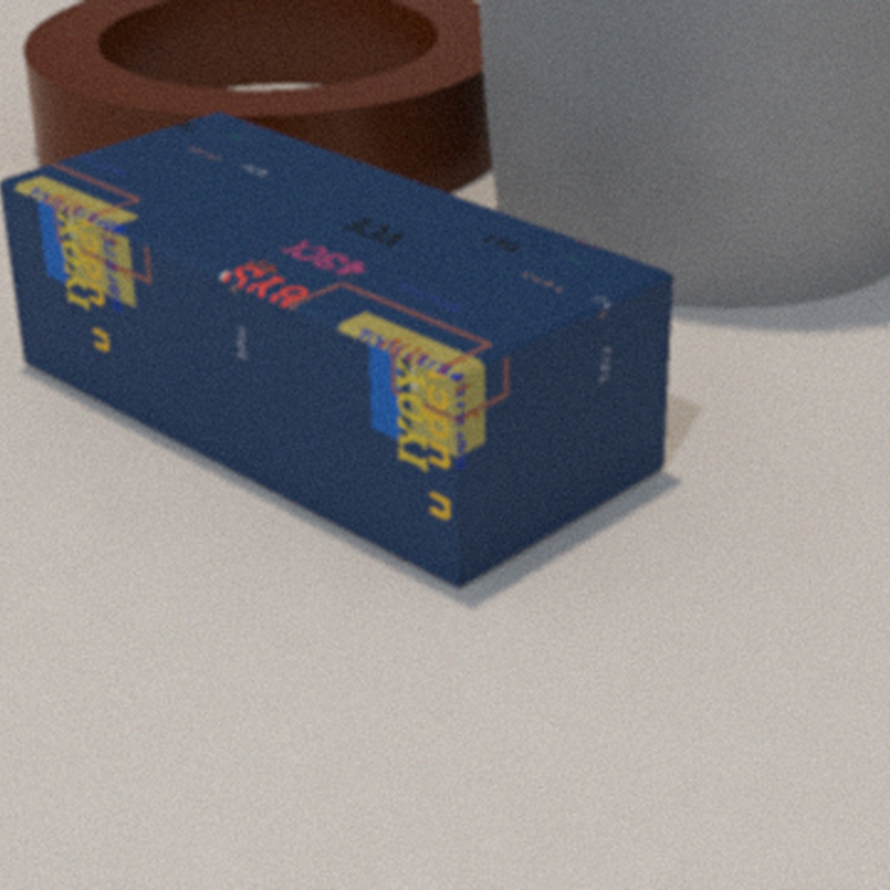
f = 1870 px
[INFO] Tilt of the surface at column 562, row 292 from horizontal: 0 degrees
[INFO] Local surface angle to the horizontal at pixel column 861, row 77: 87 degrees
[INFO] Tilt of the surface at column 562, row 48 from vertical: 3 degrees
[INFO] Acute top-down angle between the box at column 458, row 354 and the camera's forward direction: 45 degrees
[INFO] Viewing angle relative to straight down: 61 degrees
